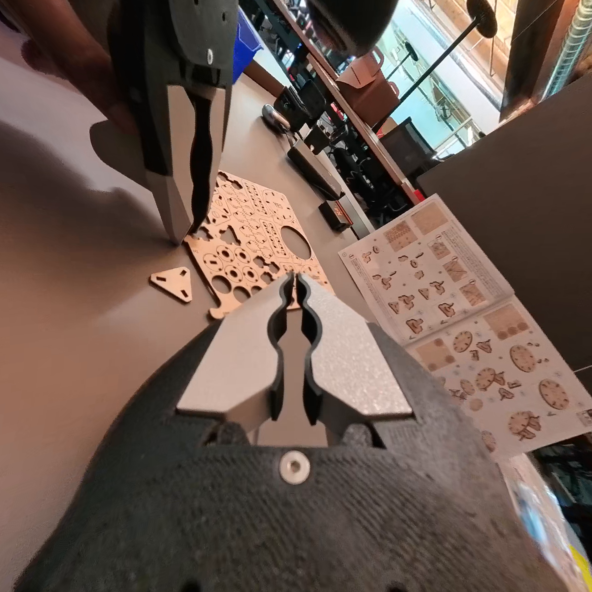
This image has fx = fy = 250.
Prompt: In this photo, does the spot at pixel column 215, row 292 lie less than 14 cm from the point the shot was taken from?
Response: Nope.

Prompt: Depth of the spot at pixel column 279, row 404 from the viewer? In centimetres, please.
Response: 7.7 cm.

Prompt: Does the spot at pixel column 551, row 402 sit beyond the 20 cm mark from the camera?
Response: Yep.

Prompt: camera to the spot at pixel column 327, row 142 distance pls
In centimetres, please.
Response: 60.1 cm.

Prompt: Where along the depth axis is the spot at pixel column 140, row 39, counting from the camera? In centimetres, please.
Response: 9.5 cm.

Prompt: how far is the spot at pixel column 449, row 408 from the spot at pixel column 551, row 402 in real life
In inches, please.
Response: 15.3 in.

